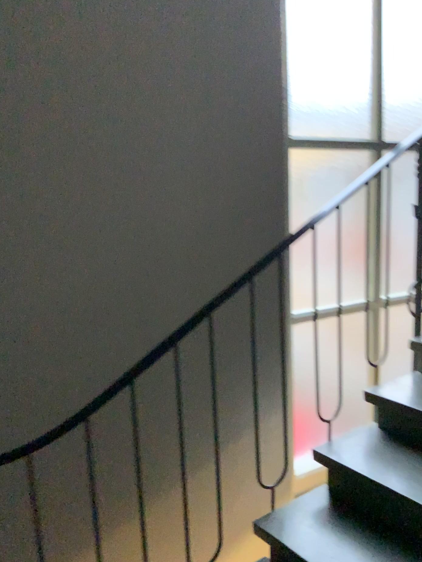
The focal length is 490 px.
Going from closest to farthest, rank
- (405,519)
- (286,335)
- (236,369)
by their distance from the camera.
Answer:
(405,519)
(236,369)
(286,335)

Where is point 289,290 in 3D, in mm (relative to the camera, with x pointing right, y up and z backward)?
(377, -45, -2351)

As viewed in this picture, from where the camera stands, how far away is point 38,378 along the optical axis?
162 centimetres

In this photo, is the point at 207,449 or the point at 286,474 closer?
the point at 207,449

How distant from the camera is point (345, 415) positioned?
2.66m

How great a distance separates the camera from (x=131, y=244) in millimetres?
1740

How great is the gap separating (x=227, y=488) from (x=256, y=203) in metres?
1.22

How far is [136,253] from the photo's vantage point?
1754mm

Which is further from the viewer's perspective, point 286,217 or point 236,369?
point 286,217

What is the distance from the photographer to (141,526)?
1.46 meters

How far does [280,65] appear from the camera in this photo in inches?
79.2

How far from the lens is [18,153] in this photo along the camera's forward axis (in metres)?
1.51

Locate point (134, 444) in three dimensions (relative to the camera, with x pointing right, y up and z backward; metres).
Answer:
(-0.26, -0.55, -1.63)

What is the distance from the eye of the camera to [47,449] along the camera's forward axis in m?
1.66

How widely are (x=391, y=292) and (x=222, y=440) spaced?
1381mm

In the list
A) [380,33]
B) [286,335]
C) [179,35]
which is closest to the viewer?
[179,35]

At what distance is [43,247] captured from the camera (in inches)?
62.3

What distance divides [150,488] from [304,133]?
177cm

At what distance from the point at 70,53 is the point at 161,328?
991 mm

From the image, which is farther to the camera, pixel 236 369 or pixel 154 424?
pixel 236 369

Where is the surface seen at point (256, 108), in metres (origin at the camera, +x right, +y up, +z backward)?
(0.19, 0.70, -1.95)

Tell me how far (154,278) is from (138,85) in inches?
26.9

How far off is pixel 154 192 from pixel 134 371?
2.11ft
